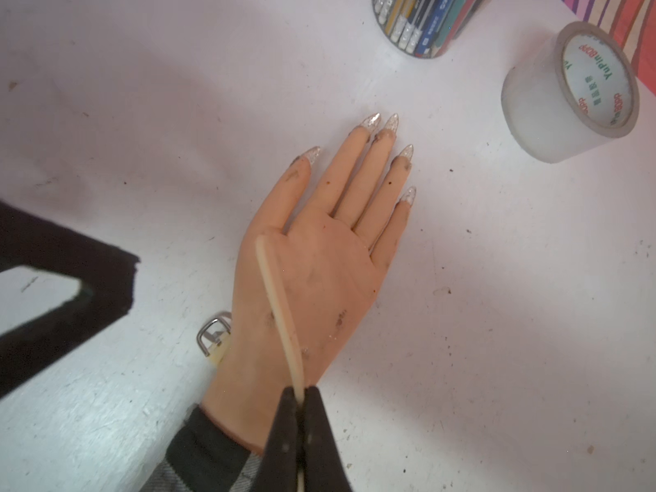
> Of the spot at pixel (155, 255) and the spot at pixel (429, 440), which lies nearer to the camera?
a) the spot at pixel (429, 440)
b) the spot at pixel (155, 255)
b
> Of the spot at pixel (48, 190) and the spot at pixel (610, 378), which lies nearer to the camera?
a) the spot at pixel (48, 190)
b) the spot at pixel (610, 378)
a
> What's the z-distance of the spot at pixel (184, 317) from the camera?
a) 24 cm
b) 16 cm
b
